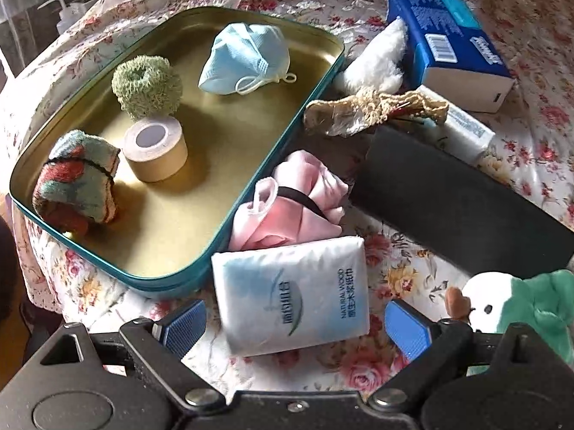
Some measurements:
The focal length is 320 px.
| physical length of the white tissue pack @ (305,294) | 2.9 inches |
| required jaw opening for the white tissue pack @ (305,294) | 2.0 inches |
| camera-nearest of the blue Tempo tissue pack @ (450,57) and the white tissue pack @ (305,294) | the white tissue pack |
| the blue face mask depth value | 9.6 inches |
